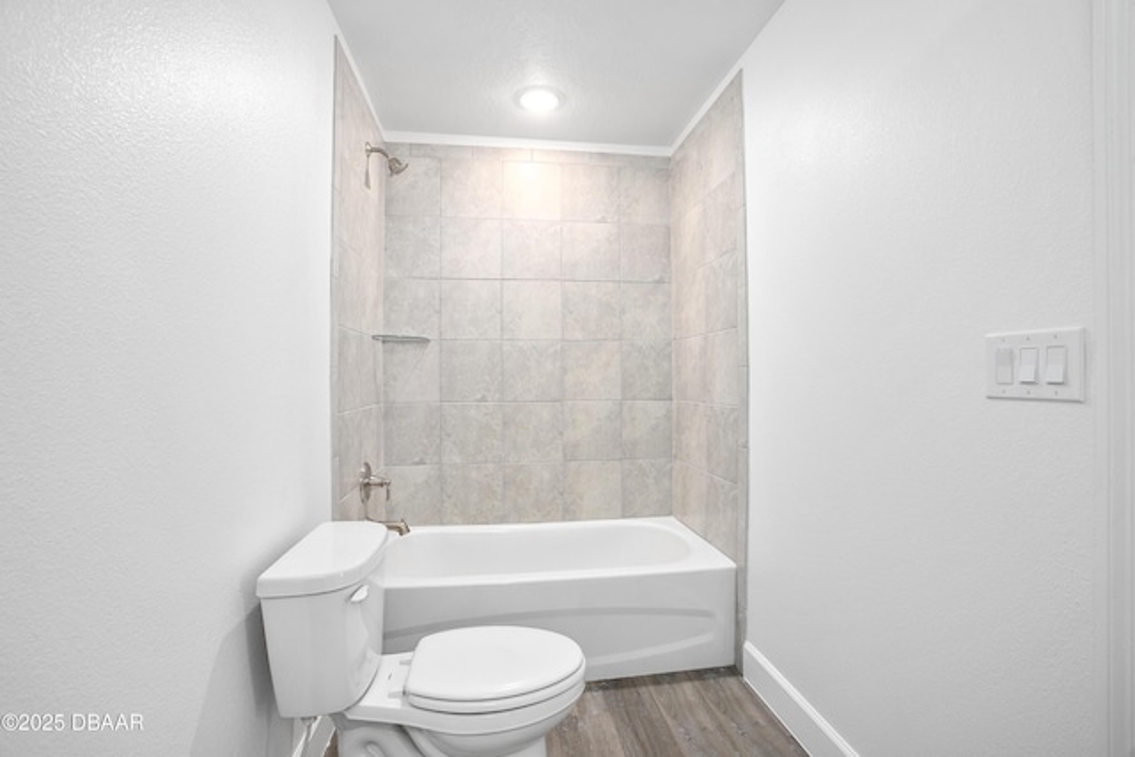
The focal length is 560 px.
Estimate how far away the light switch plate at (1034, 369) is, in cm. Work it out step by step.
Edge pixels: (986, 364), (1085, 364)
Actual span ≈ 17.2 cm
Apparent span = 1085 - 986 = 99 px
Depth = focal length * actual span / apparent span = 560 * 17.2 / 99 = 97.3 cm
